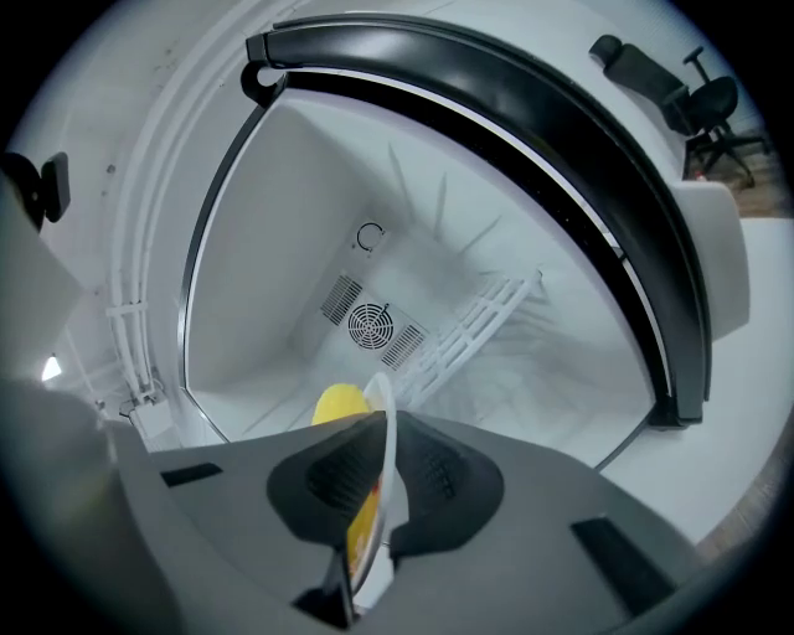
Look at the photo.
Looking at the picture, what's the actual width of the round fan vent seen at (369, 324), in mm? 84
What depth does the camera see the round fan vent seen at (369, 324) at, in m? 0.324
